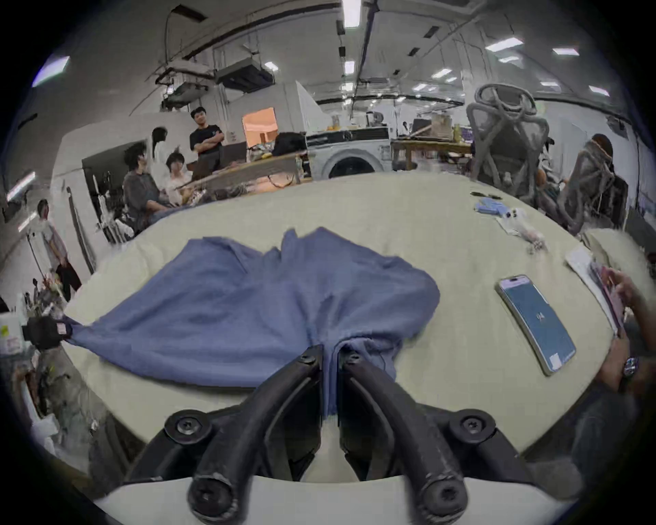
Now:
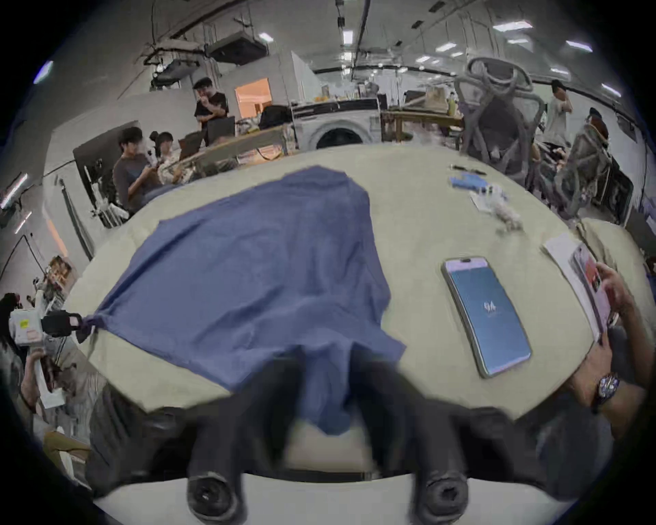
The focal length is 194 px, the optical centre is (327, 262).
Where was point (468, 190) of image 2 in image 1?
[493, 214]
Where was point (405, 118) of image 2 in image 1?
[413, 147]
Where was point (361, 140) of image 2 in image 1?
[372, 169]
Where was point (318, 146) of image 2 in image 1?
[330, 174]
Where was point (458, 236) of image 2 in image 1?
[498, 257]
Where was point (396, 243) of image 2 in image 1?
[450, 267]
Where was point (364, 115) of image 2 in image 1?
[375, 143]
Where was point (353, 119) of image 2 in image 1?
[365, 148]
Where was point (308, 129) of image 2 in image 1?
[322, 157]
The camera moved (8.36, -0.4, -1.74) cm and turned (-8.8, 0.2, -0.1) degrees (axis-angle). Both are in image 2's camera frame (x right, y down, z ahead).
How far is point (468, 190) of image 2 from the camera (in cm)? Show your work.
Match in image 1: (493, 214)
Lens distortion: too large to triangulate
Depth by eye ≈ 37.7 cm
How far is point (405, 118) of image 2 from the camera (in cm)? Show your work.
Match in image 1: (413, 147)
Lens distortion: too large to triangulate
Depth by eye ≈ 100.1 cm
